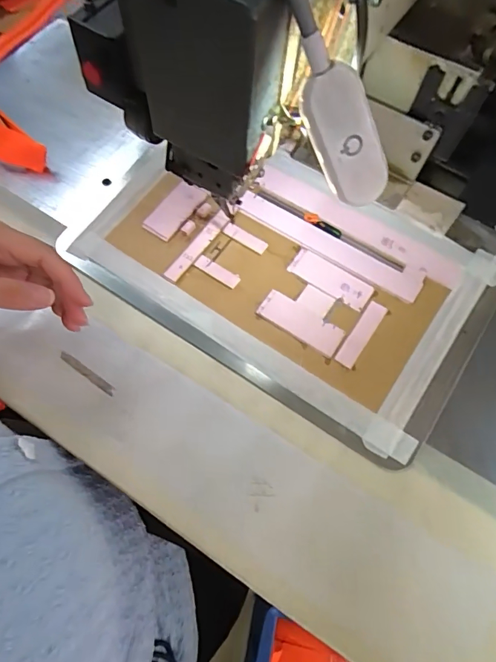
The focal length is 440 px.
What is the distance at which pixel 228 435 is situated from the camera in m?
0.360

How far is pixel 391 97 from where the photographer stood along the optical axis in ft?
1.484

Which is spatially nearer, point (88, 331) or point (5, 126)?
point (88, 331)

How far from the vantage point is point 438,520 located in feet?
1.105

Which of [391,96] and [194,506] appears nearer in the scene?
[194,506]

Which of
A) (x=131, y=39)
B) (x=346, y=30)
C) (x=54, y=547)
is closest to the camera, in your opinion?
(x=54, y=547)

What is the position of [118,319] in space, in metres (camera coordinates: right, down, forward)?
(-0.121, -0.010, 0.401)

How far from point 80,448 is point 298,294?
23.9cm

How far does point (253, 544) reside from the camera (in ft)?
1.066

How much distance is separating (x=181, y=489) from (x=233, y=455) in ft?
0.163

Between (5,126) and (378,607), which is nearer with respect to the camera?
(378,607)

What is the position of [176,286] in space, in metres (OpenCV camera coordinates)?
(-0.068, -0.041, 0.414)

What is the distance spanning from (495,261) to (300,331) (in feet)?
0.685

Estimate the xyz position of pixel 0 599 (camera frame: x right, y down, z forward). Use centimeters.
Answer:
(-12.4, 13.5, 20.1)

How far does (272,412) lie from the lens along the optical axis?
37.3cm

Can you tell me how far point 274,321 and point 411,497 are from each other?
186mm

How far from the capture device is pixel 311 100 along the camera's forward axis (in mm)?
249

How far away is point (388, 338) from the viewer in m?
0.403

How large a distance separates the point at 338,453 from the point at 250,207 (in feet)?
0.862

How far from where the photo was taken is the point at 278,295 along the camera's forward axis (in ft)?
1.374

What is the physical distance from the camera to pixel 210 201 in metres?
0.458

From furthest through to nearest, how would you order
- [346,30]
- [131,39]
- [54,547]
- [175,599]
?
1. [175,599]
2. [346,30]
3. [131,39]
4. [54,547]

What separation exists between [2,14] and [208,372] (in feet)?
2.289
